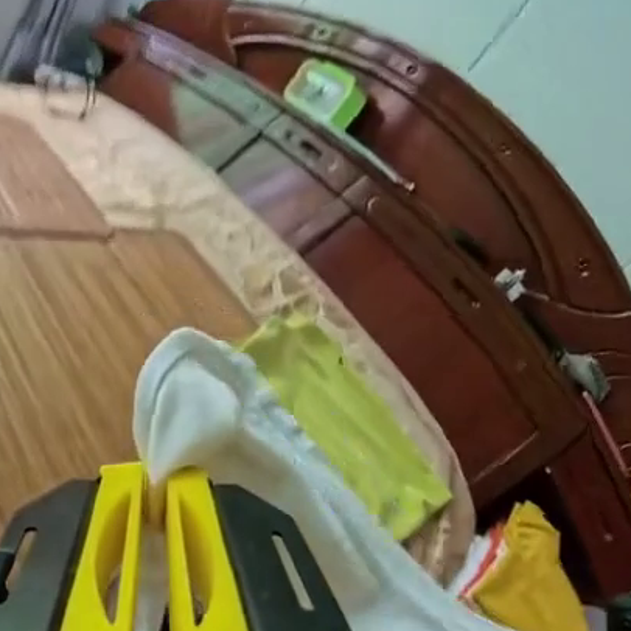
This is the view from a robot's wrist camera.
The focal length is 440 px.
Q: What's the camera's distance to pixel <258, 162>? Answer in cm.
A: The camera is 122.9 cm from pixel <258, 162>.
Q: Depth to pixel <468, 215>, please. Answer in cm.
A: Depth: 114.3 cm.
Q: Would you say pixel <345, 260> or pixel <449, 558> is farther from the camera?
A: Pixel <345, 260> is more distant.
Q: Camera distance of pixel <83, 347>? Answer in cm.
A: It's 53.5 cm away.
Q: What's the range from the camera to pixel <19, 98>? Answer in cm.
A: Approximately 121.2 cm.
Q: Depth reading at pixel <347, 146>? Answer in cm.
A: Looks like 116.8 cm.
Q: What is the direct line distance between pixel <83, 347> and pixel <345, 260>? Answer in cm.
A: Somewhere around 69.0 cm.
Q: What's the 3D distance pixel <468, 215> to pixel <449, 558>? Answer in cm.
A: My estimate is 80.0 cm.
